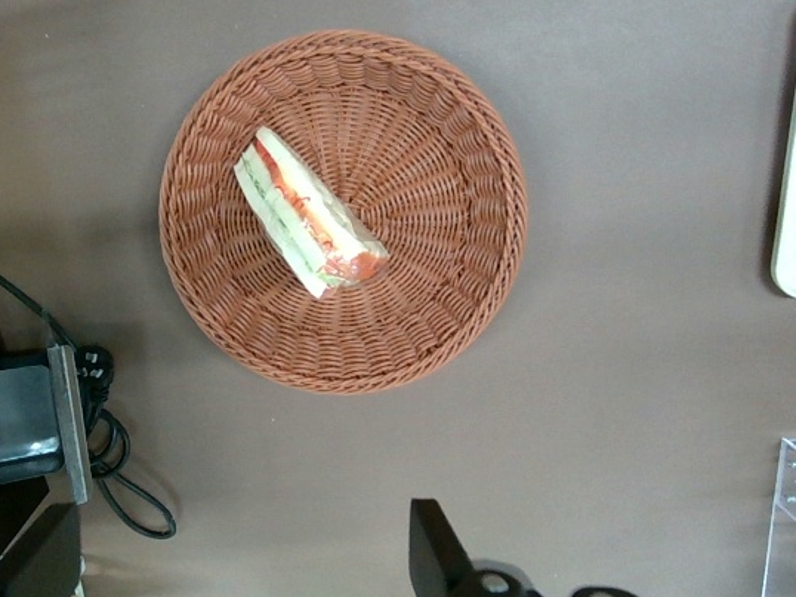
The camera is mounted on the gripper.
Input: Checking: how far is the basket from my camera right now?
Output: 18.7 inches
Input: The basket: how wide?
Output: 11.4 inches
